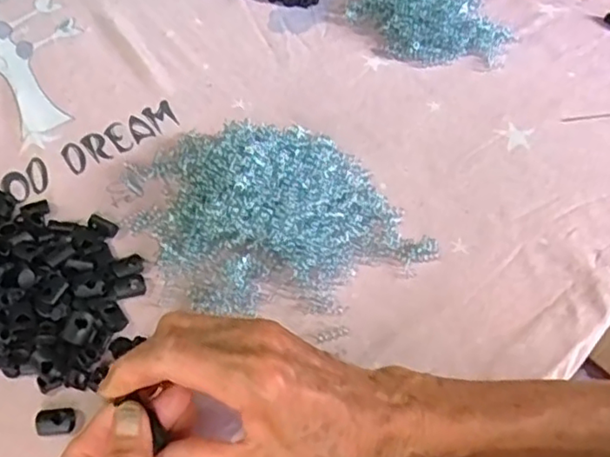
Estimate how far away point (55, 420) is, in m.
0.35
